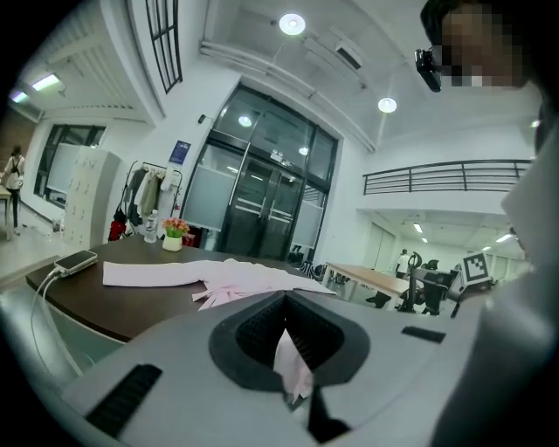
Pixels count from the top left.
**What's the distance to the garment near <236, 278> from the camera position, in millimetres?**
roughly 569 millimetres

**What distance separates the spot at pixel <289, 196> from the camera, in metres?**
roughly 3.328 metres

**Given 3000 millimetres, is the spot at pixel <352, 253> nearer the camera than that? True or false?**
false

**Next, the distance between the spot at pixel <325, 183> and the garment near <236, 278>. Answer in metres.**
roughly 3.780 metres

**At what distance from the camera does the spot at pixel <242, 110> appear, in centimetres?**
roughly 265.7 centimetres

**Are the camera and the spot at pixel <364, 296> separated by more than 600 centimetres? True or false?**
false

